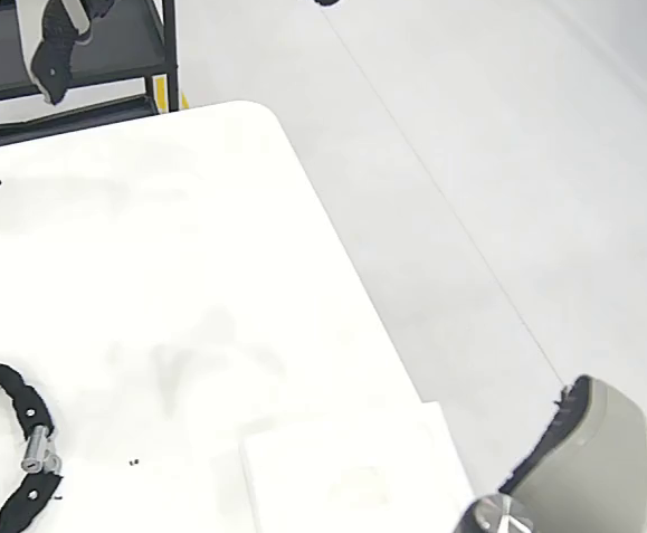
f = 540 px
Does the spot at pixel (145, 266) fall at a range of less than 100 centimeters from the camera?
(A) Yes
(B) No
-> (A)
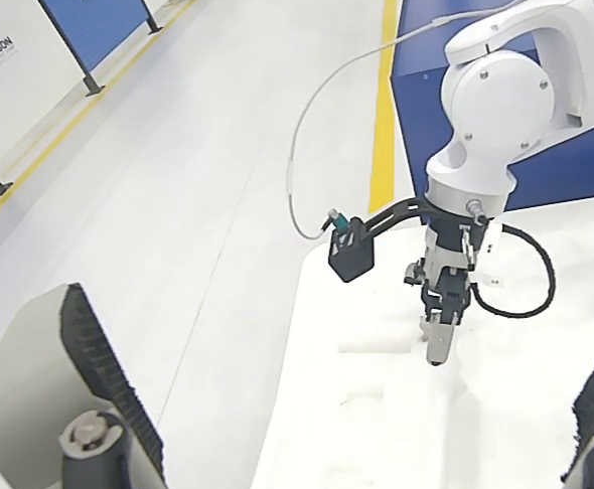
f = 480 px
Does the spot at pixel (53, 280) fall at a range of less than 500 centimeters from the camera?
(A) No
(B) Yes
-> (B)
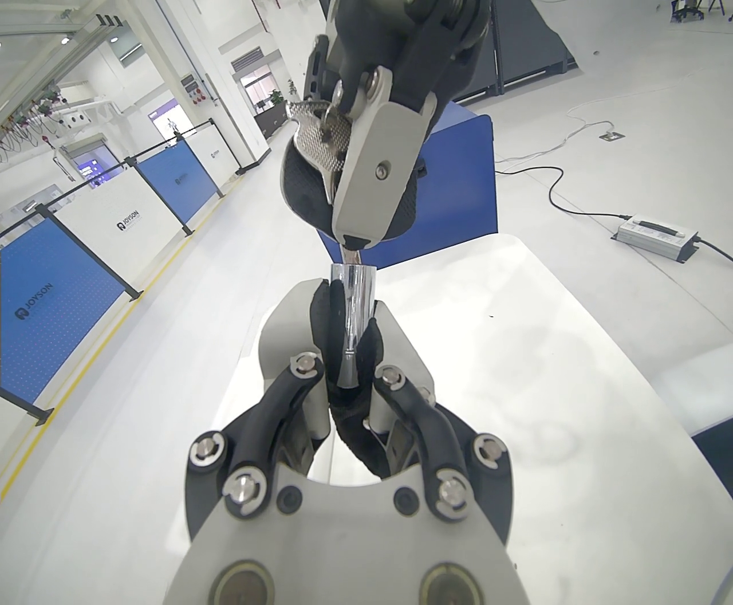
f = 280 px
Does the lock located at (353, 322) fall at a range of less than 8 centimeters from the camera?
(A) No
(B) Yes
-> (A)
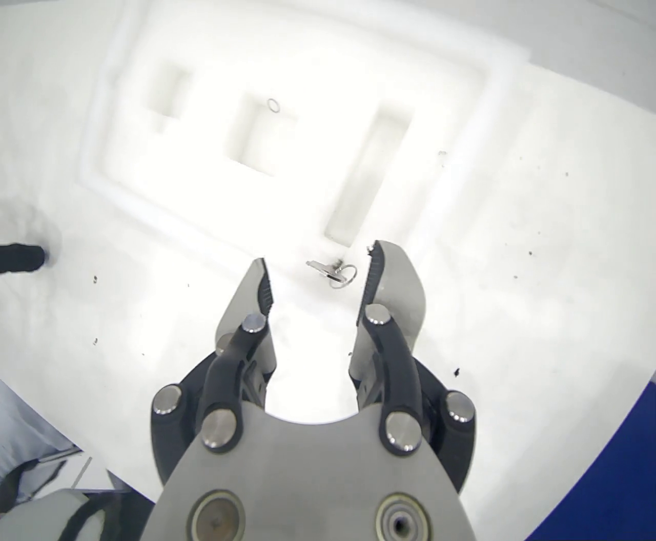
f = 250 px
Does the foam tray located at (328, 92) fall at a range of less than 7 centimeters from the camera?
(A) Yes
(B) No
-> (B)
